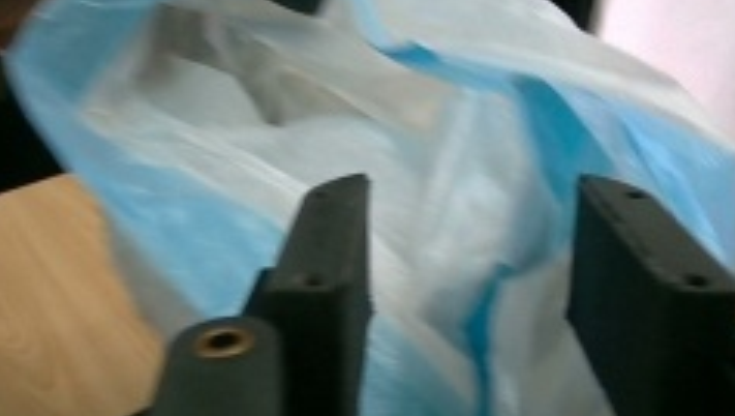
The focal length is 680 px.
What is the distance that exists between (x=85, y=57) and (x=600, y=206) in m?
0.182

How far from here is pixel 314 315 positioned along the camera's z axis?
0.073 m

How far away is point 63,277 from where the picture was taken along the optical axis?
1.551ft

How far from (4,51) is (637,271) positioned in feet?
0.804

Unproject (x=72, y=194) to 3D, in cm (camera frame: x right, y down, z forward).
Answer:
(-23.6, -1.2, 56.1)

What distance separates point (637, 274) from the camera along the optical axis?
0.253 ft

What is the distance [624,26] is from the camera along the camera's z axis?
6.099 feet

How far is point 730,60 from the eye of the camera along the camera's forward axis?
5.551ft

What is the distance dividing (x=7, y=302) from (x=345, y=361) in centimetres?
44.1

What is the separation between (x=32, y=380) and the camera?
398 millimetres

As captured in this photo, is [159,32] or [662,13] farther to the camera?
[662,13]

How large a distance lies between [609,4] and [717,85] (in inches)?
14.89

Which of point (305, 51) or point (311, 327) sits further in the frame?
point (305, 51)

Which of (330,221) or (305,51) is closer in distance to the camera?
(330,221)

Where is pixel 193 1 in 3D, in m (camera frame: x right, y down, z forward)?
(-0.059, -0.070, 0.233)

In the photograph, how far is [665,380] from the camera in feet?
0.239

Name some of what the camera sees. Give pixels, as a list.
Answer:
- bag (457, 131)

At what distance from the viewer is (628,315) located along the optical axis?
0.080 meters
